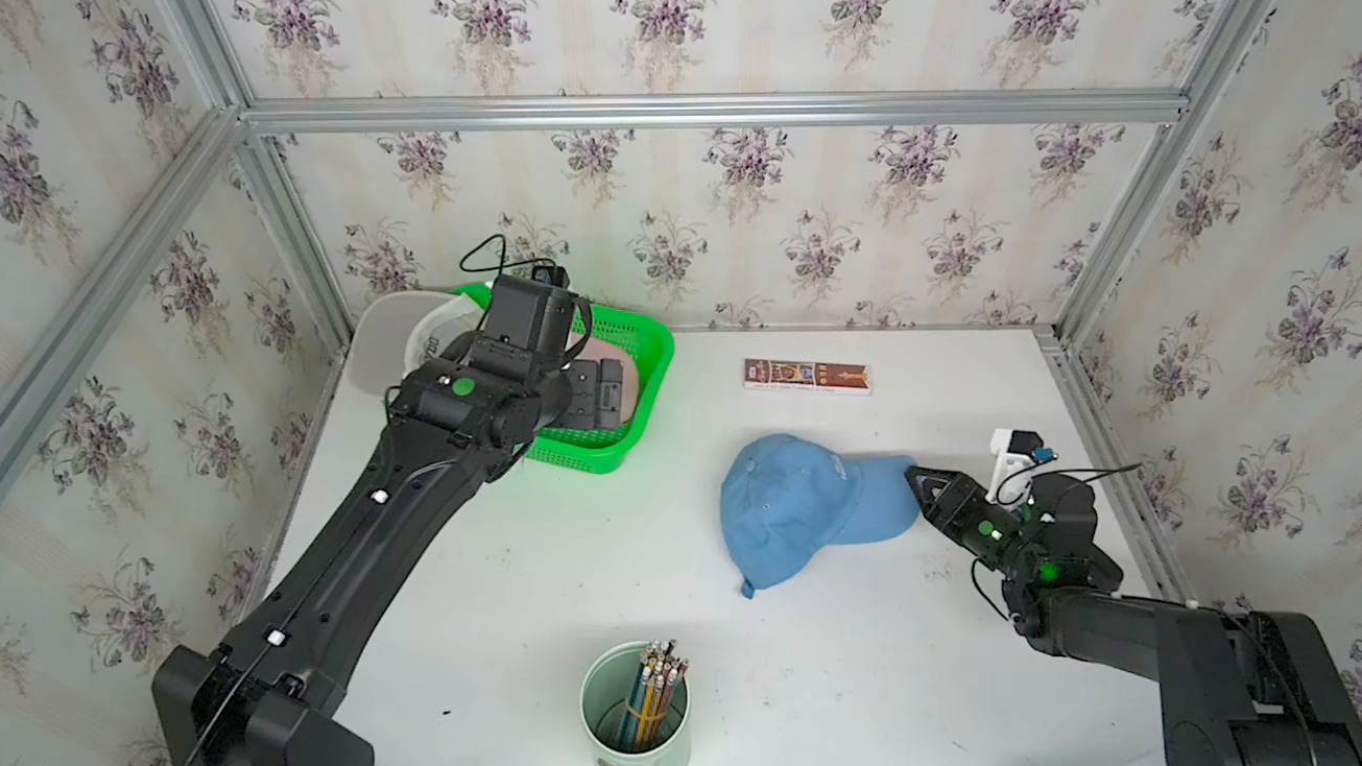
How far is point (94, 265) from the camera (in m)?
0.737
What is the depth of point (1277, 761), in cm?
44.1
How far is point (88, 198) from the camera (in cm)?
74.1
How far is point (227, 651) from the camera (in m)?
0.420
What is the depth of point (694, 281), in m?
1.201
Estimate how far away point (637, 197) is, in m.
1.093
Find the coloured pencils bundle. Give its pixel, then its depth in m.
(663, 667), 0.699 m
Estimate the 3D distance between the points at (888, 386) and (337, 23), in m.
0.871
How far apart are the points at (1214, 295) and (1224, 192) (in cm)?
12.8
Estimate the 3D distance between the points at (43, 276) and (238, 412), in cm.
31.9
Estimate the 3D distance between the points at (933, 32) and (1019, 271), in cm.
42.8
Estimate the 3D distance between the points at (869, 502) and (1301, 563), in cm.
48.0
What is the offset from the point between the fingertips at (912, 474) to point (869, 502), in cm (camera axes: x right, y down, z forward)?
-5.2, 3.4, -0.1
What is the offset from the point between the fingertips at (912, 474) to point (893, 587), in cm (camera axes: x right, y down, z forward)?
-2.2, 13.6, 0.1
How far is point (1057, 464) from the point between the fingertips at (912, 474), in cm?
16.2
